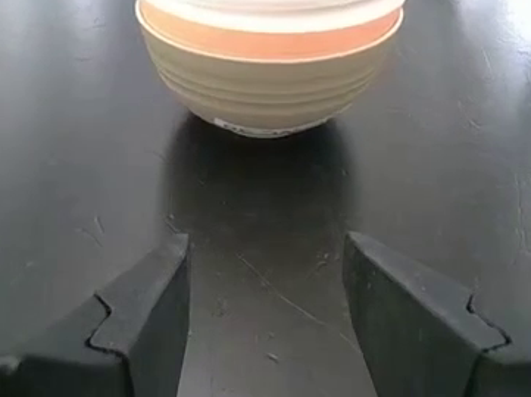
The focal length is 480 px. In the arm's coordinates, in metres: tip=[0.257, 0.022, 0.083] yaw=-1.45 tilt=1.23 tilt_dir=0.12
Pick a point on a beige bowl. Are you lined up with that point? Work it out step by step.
Beige bowl: at (259, 97)
Where the gripper would land if lowered vertically: below the image
Offset right in the image ≈ 0.008 m
Offset up in the image ≈ 0.138 m
Image right, in the arm's axes = (cos(yaw), sin(yaw)) = (cos(-1.45), sin(-1.45)) = (0.121, -0.993)
Image up, in the arm's axes = (-sin(yaw), cos(yaw)) = (0.993, 0.121)
Move = offset right × image right + offset up × image up = 0.008 × (0.121, -0.993) + 0.138 × (0.993, 0.121) = (0.138, 0.009) m
Goal = tip + move = (0.257, 0.022) + (0.138, 0.009) = (0.395, 0.031) m
Length of the move = √(0.138² + 0.009²) = 0.138 m
Lined up (within 0.02 m)? 0.138 ≥ 0.02, so no
